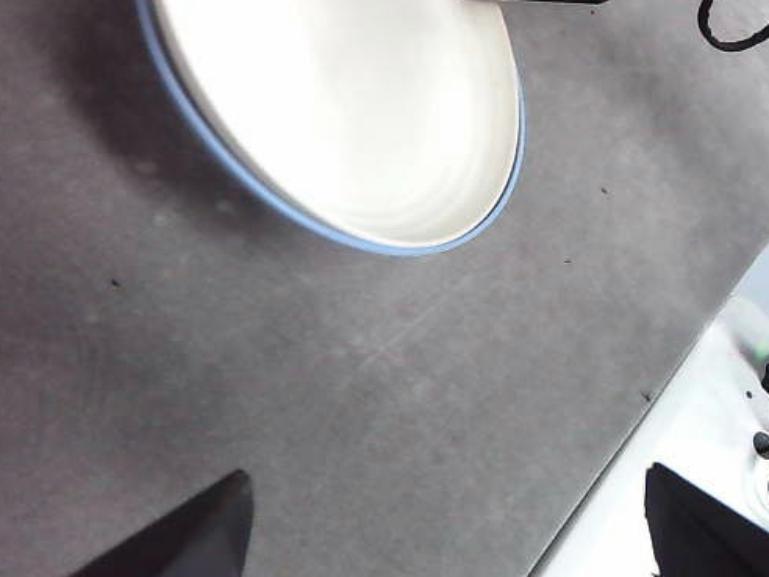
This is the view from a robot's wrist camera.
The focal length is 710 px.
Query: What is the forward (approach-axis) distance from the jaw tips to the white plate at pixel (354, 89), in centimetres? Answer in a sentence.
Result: The along-axis distance from the fingertips to the white plate at pixel (354, 89) works out to 26.2 centimetres.
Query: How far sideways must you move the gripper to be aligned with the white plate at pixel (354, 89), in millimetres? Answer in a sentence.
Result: The lateral offset of the white plate at pixel (354, 89) from the gripper fingertips is 49 millimetres left.
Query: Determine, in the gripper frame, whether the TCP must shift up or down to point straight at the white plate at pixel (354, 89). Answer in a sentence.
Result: For pointing at the white plate at pixel (354, 89), the required vertical shift in the gripper's frame is up.
